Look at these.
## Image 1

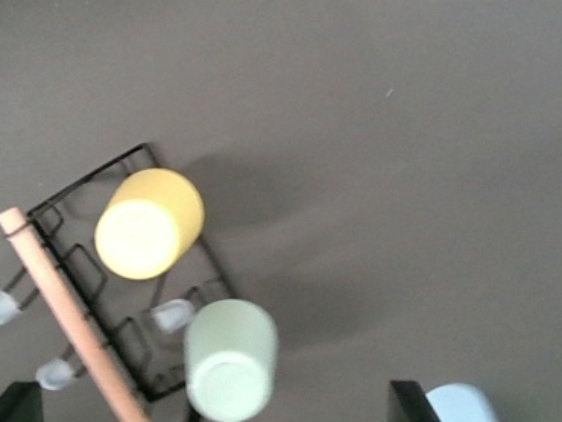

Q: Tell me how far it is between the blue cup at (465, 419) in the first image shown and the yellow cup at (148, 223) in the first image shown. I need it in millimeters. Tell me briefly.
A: Around 359 mm.
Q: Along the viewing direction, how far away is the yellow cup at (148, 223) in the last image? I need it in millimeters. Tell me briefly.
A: 401 mm or so.
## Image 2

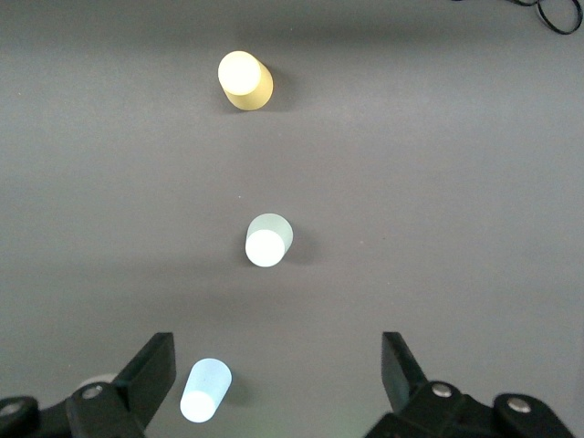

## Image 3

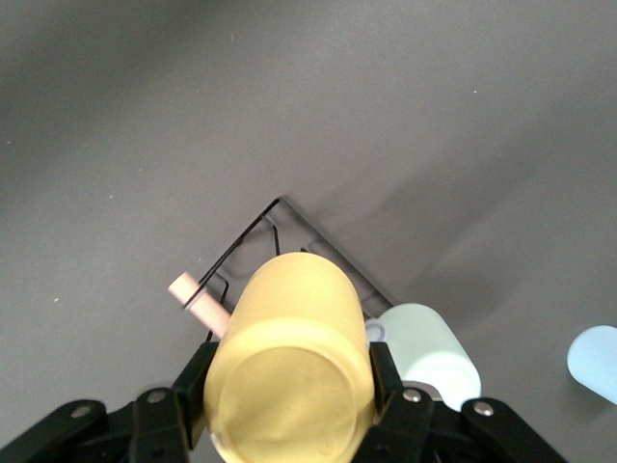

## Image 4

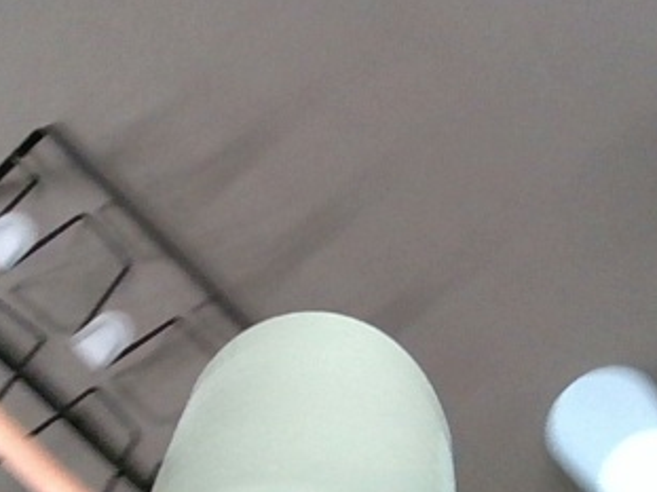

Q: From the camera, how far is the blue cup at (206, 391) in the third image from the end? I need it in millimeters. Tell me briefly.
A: Somewhere near 568 mm.
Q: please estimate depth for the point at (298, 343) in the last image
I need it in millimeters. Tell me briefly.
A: 188 mm or so.
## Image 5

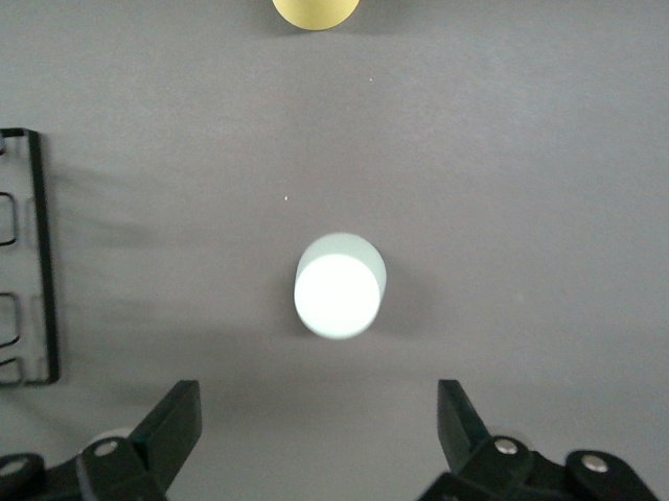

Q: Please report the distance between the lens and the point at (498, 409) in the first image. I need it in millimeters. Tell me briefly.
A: 623 mm.
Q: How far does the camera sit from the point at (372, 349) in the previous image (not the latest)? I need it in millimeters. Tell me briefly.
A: Depth: 187 mm.
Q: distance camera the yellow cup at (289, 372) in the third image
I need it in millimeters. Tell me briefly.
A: Depth: 127 mm.
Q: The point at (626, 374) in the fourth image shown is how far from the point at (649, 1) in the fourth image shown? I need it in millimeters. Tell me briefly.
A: Approximately 241 mm.
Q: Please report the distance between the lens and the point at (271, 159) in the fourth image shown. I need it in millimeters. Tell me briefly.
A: About 513 mm.
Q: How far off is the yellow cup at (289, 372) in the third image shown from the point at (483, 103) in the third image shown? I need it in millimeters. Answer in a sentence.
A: That's roughly 364 mm.
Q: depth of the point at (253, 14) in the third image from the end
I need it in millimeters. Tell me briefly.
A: 363 mm or so.
